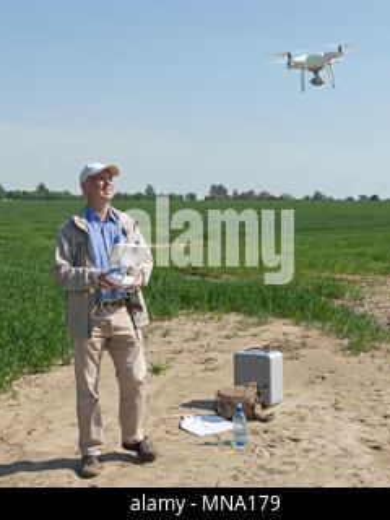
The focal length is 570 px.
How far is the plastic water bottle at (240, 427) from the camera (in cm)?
489.1
